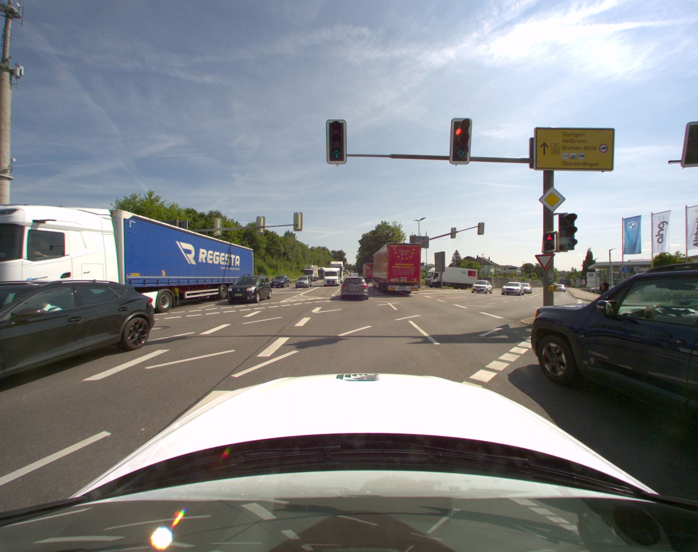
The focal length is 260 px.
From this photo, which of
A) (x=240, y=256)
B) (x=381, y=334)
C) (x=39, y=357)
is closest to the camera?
(x=39, y=357)

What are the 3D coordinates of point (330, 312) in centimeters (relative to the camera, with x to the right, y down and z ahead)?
(-93, 153, 1056)

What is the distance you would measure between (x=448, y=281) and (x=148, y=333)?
43001 millimetres

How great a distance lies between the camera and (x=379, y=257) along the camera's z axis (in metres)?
26.4

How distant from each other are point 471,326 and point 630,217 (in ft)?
100

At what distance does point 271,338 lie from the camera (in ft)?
20.8

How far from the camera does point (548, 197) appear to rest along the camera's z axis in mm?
8278

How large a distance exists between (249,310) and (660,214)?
35127 millimetres

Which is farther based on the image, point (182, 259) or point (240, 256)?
point (240, 256)

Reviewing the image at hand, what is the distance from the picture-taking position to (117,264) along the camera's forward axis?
9504 millimetres

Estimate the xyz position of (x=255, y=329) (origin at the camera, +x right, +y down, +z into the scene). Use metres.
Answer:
(-2.83, 1.55, 7.50)

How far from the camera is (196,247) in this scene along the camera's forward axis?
14.5 meters

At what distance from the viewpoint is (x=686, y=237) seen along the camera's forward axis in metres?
22.1

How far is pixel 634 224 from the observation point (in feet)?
82.9

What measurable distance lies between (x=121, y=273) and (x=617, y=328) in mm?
13327

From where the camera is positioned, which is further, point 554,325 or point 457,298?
point 457,298

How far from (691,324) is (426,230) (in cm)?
6000

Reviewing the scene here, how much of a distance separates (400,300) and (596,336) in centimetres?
1348

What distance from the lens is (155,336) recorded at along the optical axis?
6.30 m

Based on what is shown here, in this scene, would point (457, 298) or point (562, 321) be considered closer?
point (562, 321)

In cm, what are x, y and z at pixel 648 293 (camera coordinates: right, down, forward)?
(300, 20, 266)

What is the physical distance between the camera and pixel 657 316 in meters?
2.77

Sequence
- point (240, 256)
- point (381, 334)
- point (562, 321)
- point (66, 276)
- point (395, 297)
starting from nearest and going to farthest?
point (562, 321)
point (381, 334)
point (66, 276)
point (395, 297)
point (240, 256)
